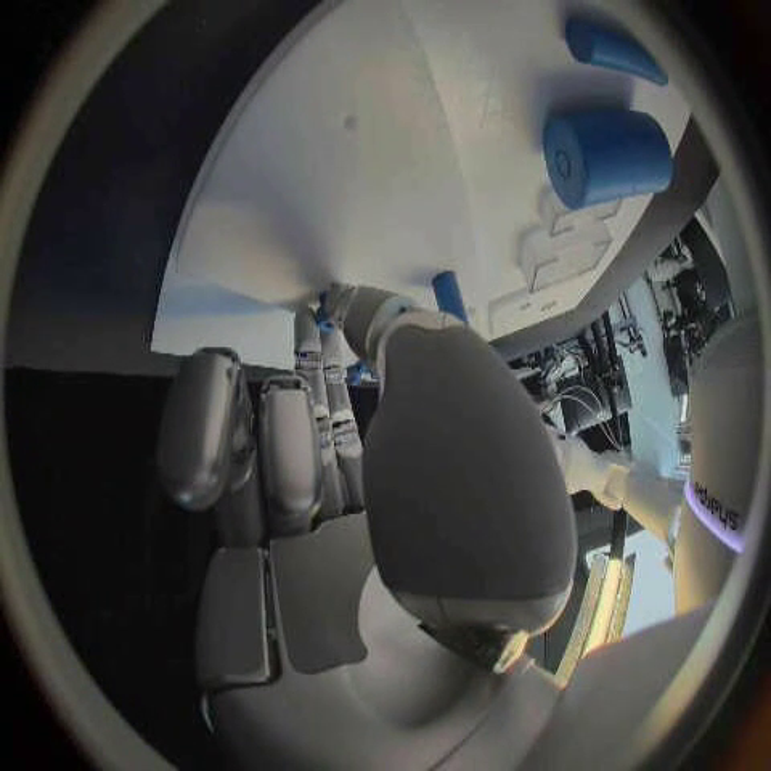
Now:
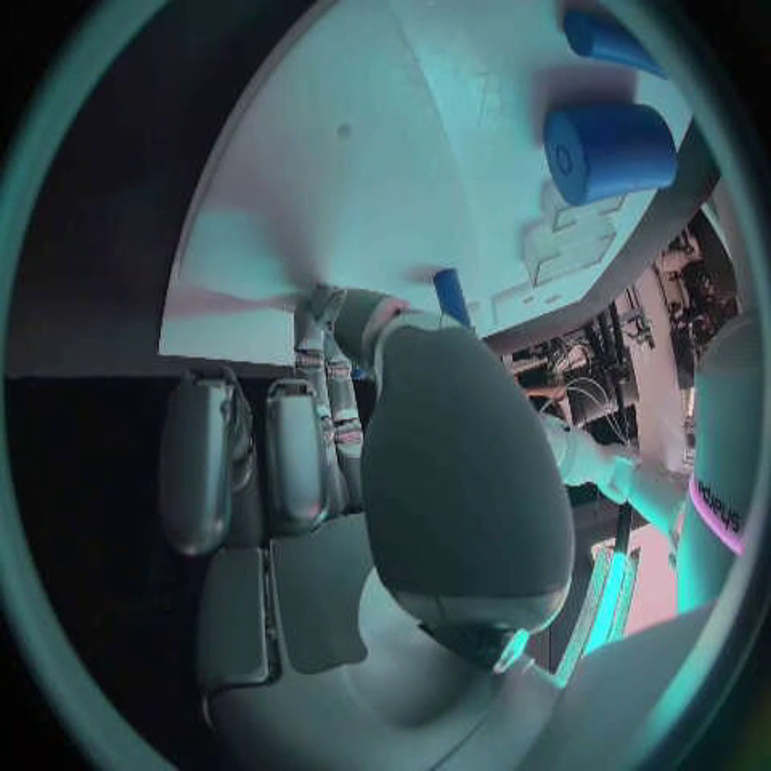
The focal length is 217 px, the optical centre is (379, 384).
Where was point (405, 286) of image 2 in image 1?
[405, 288]
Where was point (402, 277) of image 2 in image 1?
[402, 278]
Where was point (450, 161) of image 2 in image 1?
[453, 163]
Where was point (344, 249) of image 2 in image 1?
[345, 249]
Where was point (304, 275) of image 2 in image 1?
[306, 274]
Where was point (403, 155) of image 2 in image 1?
[408, 154]
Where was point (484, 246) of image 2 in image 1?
[483, 250]
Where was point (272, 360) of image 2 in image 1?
[271, 363]
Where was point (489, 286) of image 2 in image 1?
[486, 292]
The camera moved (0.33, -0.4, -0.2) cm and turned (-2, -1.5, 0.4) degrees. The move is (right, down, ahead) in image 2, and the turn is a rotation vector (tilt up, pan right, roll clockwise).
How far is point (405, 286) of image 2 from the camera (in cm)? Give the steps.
Match in image 1: (405, 288)
Lens distortion: too large to triangulate
Depth ≈ 16.4 cm
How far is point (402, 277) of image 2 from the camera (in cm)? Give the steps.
Match in image 1: (402, 278)
Lens distortion: too large to triangulate
Depth ≈ 15.2 cm
